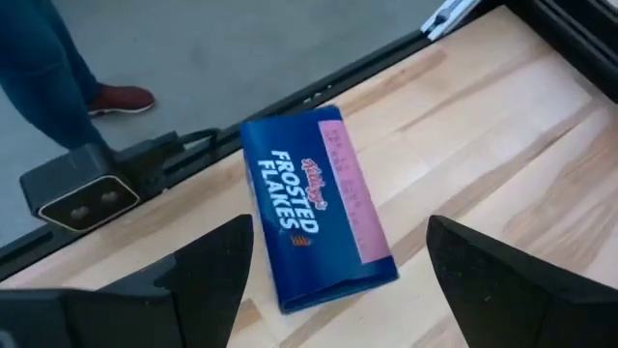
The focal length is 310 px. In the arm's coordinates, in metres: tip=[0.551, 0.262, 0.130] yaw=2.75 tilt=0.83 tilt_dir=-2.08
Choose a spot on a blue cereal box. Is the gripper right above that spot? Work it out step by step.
Blue cereal box: pixel (329, 251)
Where the gripper would land: (341, 228)
Gap right in the image ≈ -0.006 m
Gap up in the image ≈ -0.010 m
Image right, in the arm's axes = (cos(yaw), sin(yaw)) = (cos(2.75), sin(2.75)) = (-0.924, 0.382)
Image up, in the arm's axes = (-sin(yaw), cos(yaw)) = (-0.382, -0.924)
Move = gap right × image right + gap up × image up = -0.006 × (-0.924, 0.382) + (-0.010) × (-0.382, -0.924) = (0.009, 0.007) m
New position = tip + move = (0.551, 0.262) + (0.009, 0.007) = (0.560, 0.269) m
Distance to move = √(0.009² + 0.007²) = 0.011 m
Lined up (within 0.02 m)? 0.011 < 0.02, so yes
